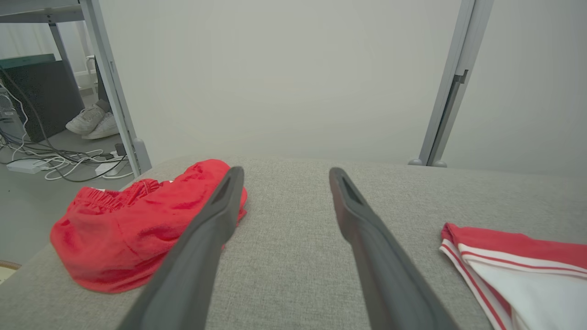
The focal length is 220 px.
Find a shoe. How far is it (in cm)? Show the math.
Location: (84, 122)
Opposite edges: (73, 132), (101, 108)
Apparent size = sqrt((101 - 73)**2 + (132 - 108)**2) = 37 px
True size ~ 21.6 cm
Distance from the camera = focal length * true size / apparent size = 220 * 21.6 / 37 = 128.4 cm
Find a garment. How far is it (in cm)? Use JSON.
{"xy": [523, 272], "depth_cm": 18.5}
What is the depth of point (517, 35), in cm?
49.7
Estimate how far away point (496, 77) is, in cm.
54.6
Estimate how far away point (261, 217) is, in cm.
27.2
